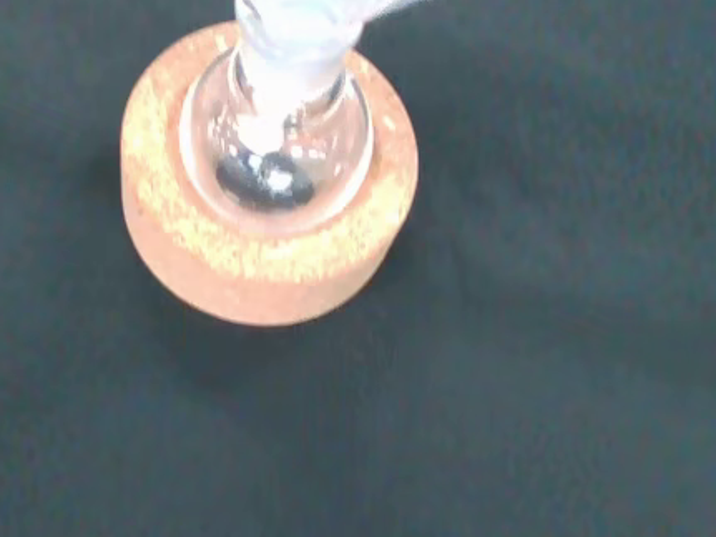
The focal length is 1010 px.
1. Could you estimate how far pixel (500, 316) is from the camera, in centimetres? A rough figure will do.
29
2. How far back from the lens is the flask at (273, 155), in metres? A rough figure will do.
0.25
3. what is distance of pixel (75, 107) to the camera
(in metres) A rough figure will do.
0.29
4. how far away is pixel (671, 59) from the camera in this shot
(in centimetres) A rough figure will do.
34
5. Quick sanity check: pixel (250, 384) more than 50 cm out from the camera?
No.
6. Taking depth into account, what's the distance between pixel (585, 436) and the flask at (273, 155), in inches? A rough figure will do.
5
